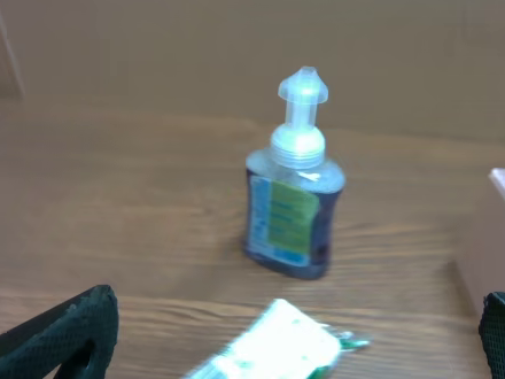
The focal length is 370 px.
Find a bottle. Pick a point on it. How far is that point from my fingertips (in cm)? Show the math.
Where the fingertips would meet: pixel (298, 305), depth ≈ 9.5 cm
Bottle: pixel (294, 177), depth ≈ 28.1 cm
Forward = object depth − fingertip depth = 28.1 − 9.5 = 18.6 cm
Right of the fingertips ≈ -0.5 cm
Down from the fingertips ≈ -3.1 cm
Total distance = √(forward² + right² + down²) = √(18.6² + (-0.5)² + (-3.1)²) = 18.9 cm
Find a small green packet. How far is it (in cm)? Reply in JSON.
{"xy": [289, 348], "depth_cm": 23.5}
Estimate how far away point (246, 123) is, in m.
0.597
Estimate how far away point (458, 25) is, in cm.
54.1
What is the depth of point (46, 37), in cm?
54.3
